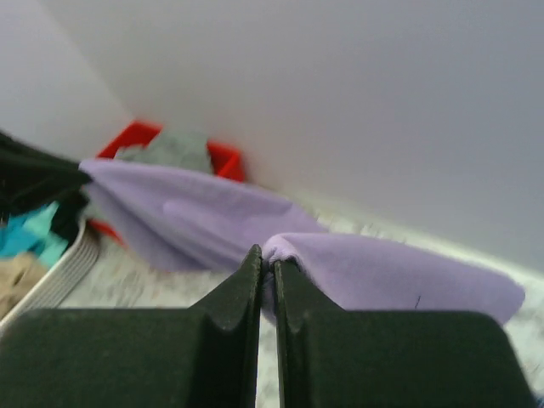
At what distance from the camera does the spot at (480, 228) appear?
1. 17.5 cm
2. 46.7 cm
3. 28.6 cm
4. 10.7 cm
2
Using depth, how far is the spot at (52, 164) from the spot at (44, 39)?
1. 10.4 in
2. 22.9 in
2
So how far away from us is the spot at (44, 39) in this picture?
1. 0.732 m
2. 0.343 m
1
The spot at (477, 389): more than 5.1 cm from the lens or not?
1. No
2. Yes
1
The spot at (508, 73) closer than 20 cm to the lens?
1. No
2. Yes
1
